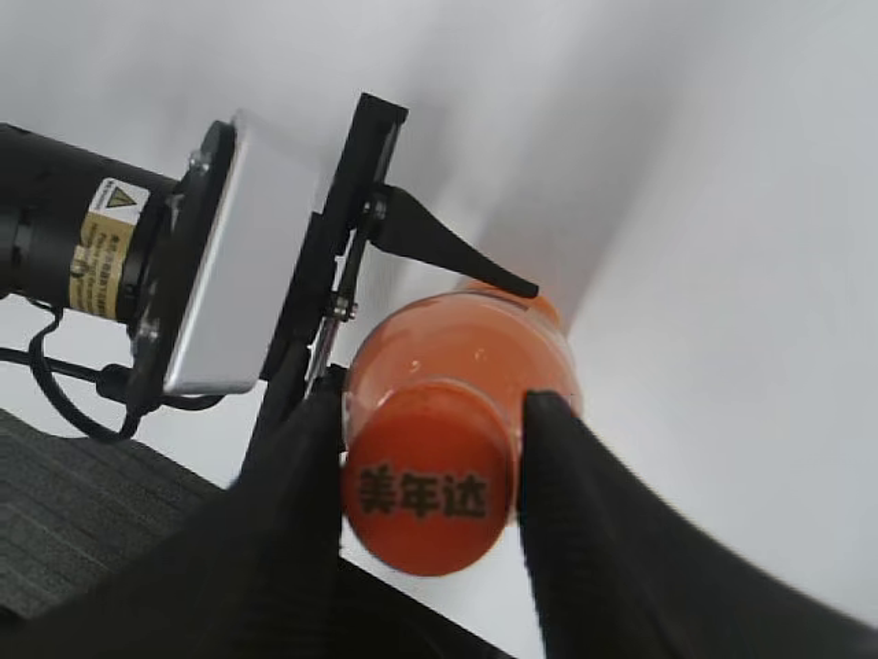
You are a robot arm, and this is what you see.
Shift the hand to face the cap @ (432, 496): how much over and up or down? Answer in millimetres.
1 millimeter to the left, then 1 millimeter down

